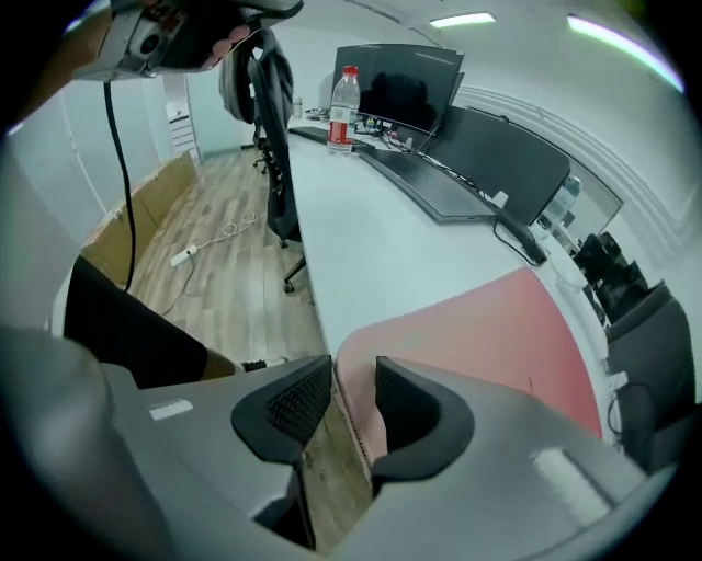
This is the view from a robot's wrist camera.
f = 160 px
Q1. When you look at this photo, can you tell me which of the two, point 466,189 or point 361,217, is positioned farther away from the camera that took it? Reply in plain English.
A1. Point 466,189 is further away.

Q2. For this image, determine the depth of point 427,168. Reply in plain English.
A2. Roughly 382 mm.

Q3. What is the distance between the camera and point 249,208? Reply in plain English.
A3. Somewhere near 1306 mm.

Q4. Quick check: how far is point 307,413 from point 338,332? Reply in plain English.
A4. About 58 mm apart.

